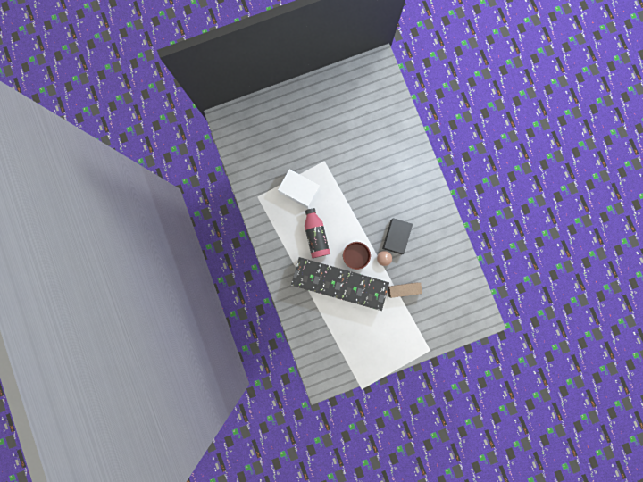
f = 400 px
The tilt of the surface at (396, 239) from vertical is 90 degrees.
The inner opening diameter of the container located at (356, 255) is 0.07 m.
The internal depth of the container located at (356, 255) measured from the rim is 0.03 m.
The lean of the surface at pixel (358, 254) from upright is 90 degrees.
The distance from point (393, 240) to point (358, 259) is 0.11 m.
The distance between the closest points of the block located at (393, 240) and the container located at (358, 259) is 0.04 m.
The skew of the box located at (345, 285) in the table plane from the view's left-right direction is 16 degrees.
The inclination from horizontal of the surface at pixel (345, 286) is 0 degrees.
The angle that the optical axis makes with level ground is 85 degrees.
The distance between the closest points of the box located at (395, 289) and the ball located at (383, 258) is 0.06 m.
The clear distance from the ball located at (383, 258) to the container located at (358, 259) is 0.02 m.
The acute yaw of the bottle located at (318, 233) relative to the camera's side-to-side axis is 77 degrees.
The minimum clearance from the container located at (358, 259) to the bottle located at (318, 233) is 0.03 m.
